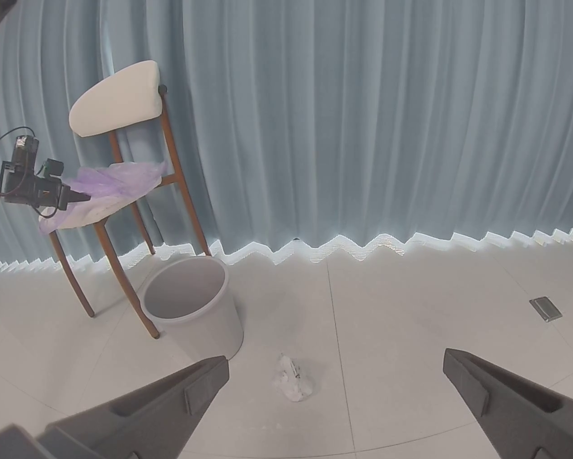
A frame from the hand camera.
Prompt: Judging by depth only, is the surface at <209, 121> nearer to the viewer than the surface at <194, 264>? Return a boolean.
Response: false

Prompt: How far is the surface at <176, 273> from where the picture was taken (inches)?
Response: approx. 25.1 in

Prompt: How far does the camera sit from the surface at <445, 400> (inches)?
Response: approx. 15.5 in

